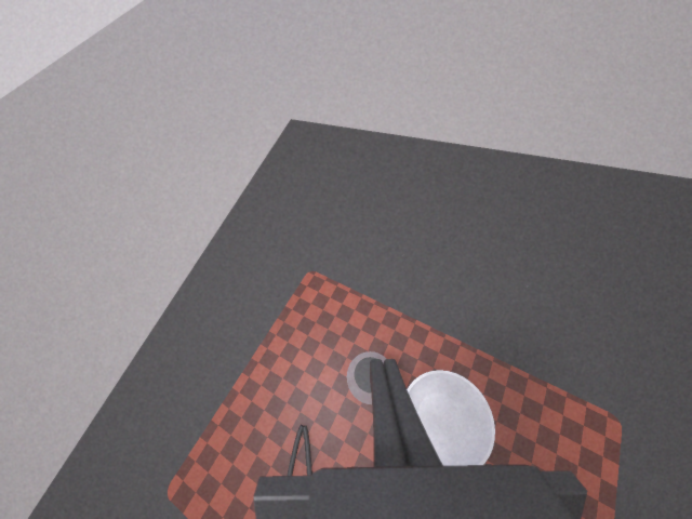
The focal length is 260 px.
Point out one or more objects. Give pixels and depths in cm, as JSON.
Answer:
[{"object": "bottle", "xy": [361, 375], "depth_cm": 23.7}, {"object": "bowl", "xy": [454, 417], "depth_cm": 31.6}]

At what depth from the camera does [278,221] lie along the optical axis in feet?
1.585

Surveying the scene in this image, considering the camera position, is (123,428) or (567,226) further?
(567,226)

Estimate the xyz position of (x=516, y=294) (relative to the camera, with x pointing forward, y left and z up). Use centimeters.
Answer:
(38.2, -24.9, -5.1)

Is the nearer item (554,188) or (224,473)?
(224,473)

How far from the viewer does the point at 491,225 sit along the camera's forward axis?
43.9 centimetres

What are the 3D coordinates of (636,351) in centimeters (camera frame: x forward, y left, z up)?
(33.4, -37.2, -11.9)

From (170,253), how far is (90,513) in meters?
1.577

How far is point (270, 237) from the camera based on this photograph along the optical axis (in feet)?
1.535

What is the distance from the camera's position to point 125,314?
1464mm

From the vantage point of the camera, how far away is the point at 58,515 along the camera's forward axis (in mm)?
310

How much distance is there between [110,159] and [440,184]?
2720 millimetres

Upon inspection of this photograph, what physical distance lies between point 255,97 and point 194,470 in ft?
8.877

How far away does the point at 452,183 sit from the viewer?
487mm

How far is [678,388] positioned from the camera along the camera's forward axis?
1.027ft

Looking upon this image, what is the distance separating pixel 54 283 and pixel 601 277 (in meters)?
2.486

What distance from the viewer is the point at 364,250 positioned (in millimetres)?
438

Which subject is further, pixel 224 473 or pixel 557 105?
pixel 557 105
